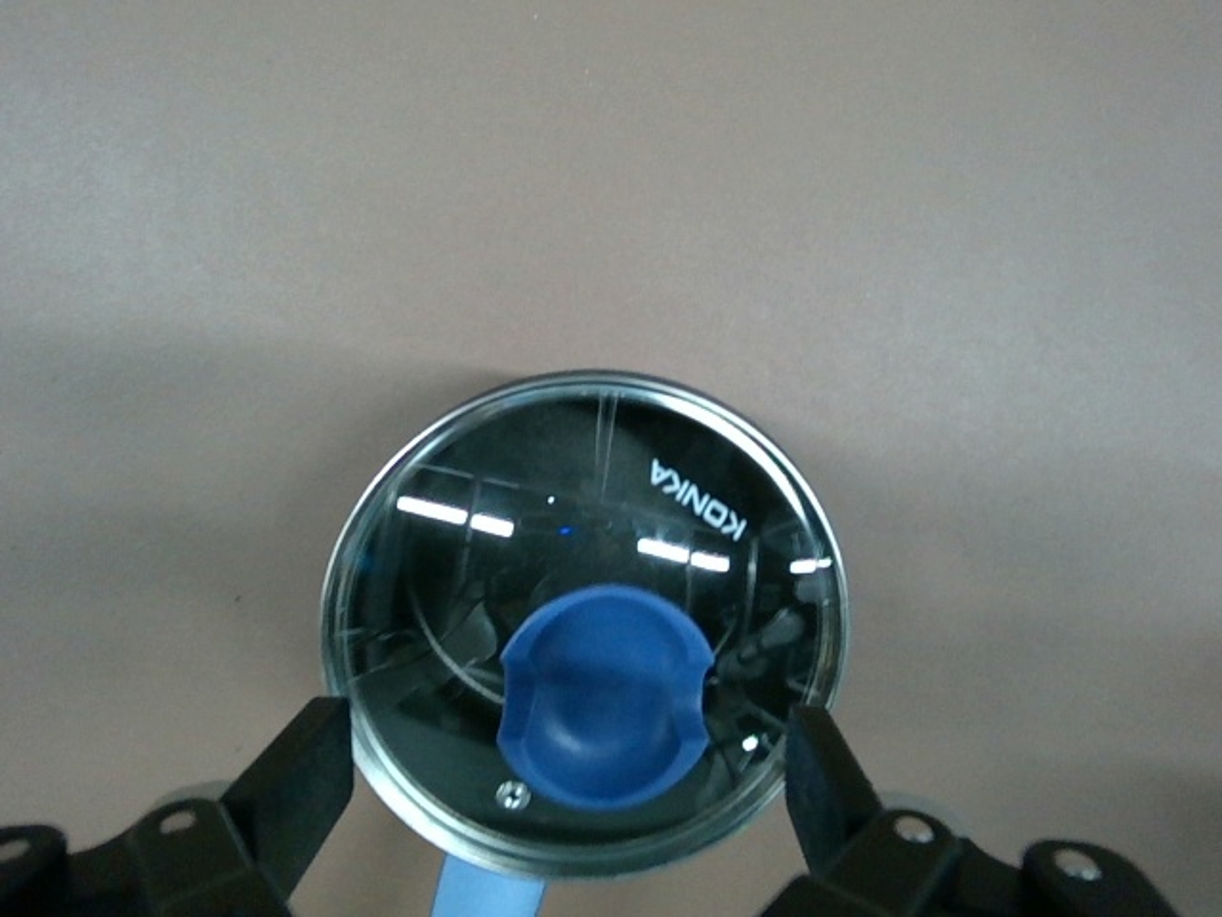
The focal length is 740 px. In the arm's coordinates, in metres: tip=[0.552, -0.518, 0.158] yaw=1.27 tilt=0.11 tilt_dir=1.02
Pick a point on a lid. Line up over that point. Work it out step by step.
Lid: at (585, 650)
Going straight down, the gripper lands at: (567, 710)
Error right in the picture ≈ 0.005 m
Error up in the picture ≈ 0.015 m
Picture right, in the arm's axes = (cos(yaw), sin(yaw)) = (cos(1.27), sin(1.27)) = (0.296, 0.955)
Picture up, in the arm's axes = (-sin(yaw), cos(yaw)) = (-0.955, 0.296)
Move = error right × picture right + error up × picture up = 0.005 × (0.296, 0.955) + 0.015 × (-0.955, 0.296) = (-0.013, 0.009) m
New position = tip + move = (0.552, -0.518) + (-0.013, 0.009) = (0.539, -0.509) m
Length of the move = √((-0.013)² + 0.009²) = 0.016 m
Lined up before moving (within 0.02 m)? 0.016 < 0.02, so yes
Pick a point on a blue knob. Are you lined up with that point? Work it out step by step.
Blue knob: at (604, 696)
Going straight down, the gripper lands at: (567, 710)
Error right in the picture ≈ 0.009 m
Error up in the picture ≈ 0.003 m
Picture right, in the arm's axes = (cos(yaw), sin(yaw)) = (cos(1.27), sin(1.27)) = (0.296, 0.955)
Picture up, in the arm's axes = (-sin(yaw), cos(yaw)) = (-0.955, 0.296)
Move = error right × picture right + error up × picture up = 0.009 × (0.296, 0.955) + 0.003 × (-0.955, 0.296) = (0.000, 0.009) m
New position = tip + move = (0.552, -0.518) + (0.000, 0.009) = (0.552, -0.509) m
Length of the move = √(0.000² + 0.009²) = 0.009 m
Lined up (within 0.02 m)? 0.009 < 0.02, so yes
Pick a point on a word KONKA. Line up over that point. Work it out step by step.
Word KONKA: at (699, 503)
Going straight down, the gripper lands at: (567, 710)
Error right in the picture ≈ 0.045 m
Error up in the picture ≈ 0.042 m
Picture right, in the arm's axes = (cos(yaw), sin(yaw)) = (cos(1.27), sin(1.27)) = (0.296, 0.955)
Picture up, in the arm's axes = (-sin(yaw), cos(yaw)) = (-0.955, 0.296)
Move = error right × picture right + error up × picture up = 0.045 × (0.296, 0.955) + 0.042 × (-0.955, 0.296) = (-0.027, 0.055) m
New position = tip + move = (0.552, -0.518) + (-0.027, 0.055) = (0.525, -0.463) m
Length of the move = √((-0.027)² + 0.055²) = 0.061 m
Lined up before moving (within 0.02 m)? 0.061 ≥ 0.02, so no
